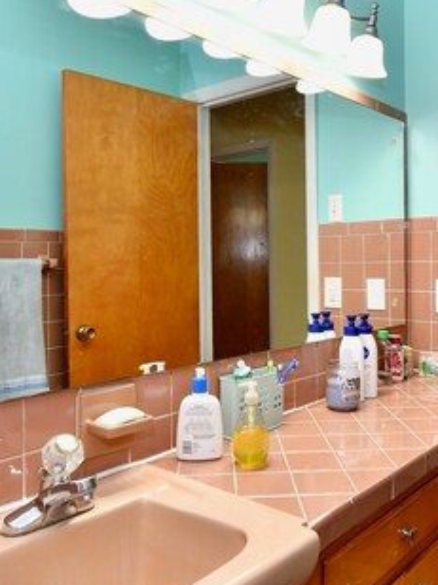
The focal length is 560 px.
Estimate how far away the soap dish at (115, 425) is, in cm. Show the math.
Opposite edges: (89, 433), (151, 416)
Actual size ≈ 12.1 cm
Size in pixels = √((151 - 89)² + (433 - 416)²) = 64 px
Distance from the camera = focal length × actual size / size in pixels = 560 × 12.1 / 64 = 105.9 cm
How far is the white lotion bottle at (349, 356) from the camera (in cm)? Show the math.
Opposite edges: (354, 315), (354, 408)
Actual size ≈ 26.0 cm
Size in pixels = 408 - 315 = 93 px
Distance from the camera = focal length × actual size / size in pixels = 560 × 26.0 / 93 = 156.6 cm
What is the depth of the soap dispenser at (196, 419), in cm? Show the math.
Opposite edges: (198, 366), (198, 461)
Actual size ≈ 19.4 cm
Size in pixels = 461 - 366 = 95 px
Distance from the camera = focal length × actual size / size in pixels = 560 × 19.4 / 95 = 114.4 cm
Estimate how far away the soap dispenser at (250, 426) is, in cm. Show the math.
Opposite edges: (250, 381), (250, 471)
Actual size ≈ 17.5 cm
Size in pixels = 471 - 381 = 90 px
Distance from the camera = focal length × actual size / size in pixels = 560 × 17.5 / 90 = 108.9 cm
